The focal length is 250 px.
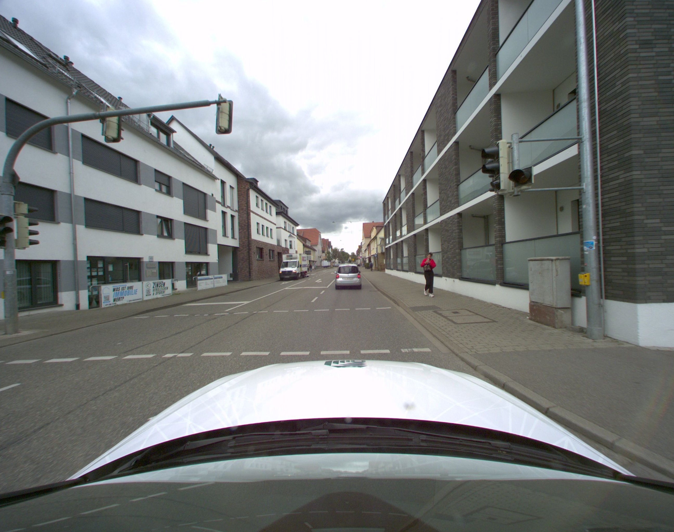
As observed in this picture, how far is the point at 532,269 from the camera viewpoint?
5.48 meters

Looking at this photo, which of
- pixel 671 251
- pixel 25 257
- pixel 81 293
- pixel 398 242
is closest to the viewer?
pixel 671 251

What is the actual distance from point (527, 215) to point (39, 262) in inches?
673

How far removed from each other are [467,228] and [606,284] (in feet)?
23.8

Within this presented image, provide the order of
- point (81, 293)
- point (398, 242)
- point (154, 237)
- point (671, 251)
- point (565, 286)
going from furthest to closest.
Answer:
point (398, 242)
point (154, 237)
point (81, 293)
point (565, 286)
point (671, 251)

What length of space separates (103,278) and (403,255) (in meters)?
19.8

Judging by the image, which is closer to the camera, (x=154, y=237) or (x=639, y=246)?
(x=639, y=246)

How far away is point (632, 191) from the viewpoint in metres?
3.89

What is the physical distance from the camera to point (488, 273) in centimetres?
827

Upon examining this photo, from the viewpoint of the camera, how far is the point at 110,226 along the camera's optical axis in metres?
12.3

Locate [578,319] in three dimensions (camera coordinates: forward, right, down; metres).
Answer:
(4.83, 4.54, 1.05)

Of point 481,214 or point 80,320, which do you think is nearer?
point 80,320

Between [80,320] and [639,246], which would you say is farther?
[80,320]

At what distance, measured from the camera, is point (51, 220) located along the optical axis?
389 inches

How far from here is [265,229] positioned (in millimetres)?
30704

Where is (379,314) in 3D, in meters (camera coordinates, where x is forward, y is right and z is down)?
(7.35, 1.11, 1.43)

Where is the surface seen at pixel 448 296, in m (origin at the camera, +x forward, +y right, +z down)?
(9.73, 4.11, 1.21)

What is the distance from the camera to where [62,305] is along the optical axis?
9964 mm

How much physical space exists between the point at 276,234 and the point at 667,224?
3451 centimetres

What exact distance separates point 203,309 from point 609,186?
1164 cm

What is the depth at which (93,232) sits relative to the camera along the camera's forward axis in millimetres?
11349

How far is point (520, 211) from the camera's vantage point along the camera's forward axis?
7.45 metres

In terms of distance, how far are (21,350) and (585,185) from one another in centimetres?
1127
